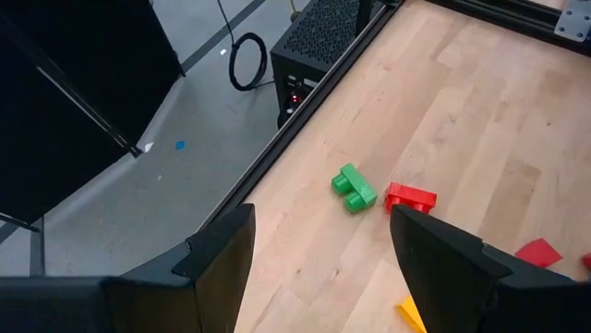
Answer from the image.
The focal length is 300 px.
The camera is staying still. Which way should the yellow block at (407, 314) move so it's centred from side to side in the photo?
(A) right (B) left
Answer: B
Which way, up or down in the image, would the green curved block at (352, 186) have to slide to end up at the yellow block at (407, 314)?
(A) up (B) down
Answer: B
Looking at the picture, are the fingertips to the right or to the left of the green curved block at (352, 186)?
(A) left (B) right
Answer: A
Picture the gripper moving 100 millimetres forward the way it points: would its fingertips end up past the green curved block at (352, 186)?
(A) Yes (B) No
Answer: B
